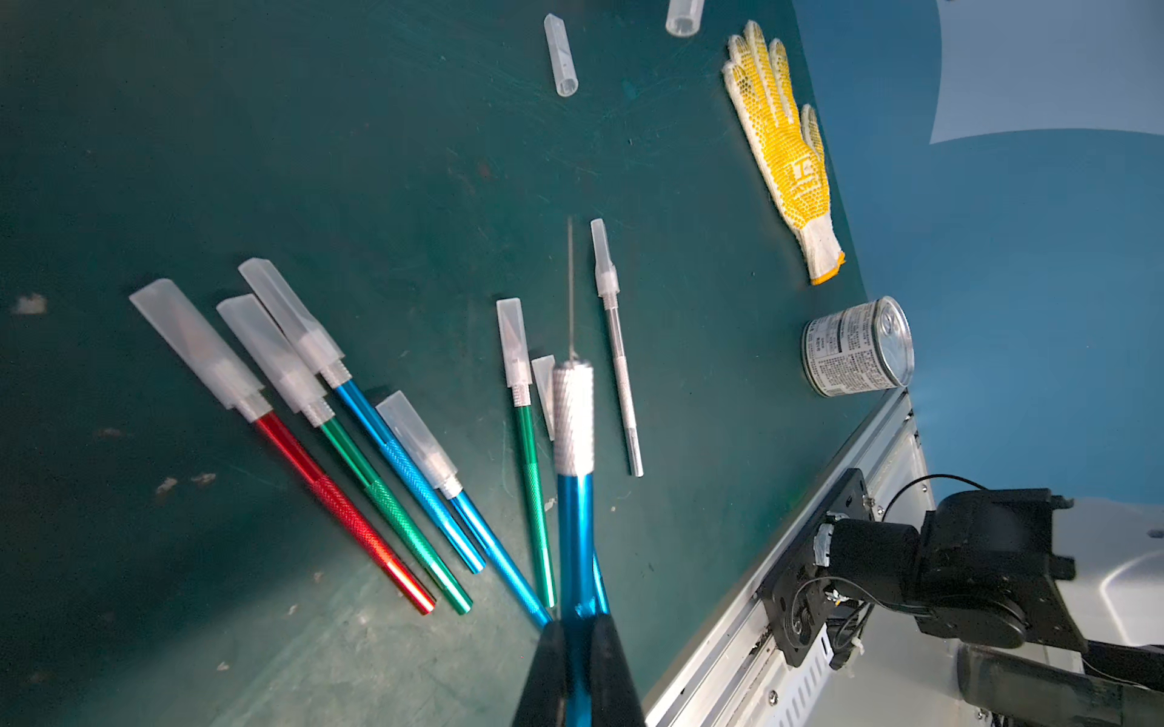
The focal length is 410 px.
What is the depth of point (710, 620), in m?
0.27
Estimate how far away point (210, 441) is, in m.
0.13
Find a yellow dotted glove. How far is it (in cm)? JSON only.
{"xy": [786, 157], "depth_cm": 37.5}
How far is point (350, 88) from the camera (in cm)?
16.9
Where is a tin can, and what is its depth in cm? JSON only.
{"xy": [859, 349], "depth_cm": 34.0}
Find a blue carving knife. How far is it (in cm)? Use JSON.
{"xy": [574, 516], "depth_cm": 8.5}
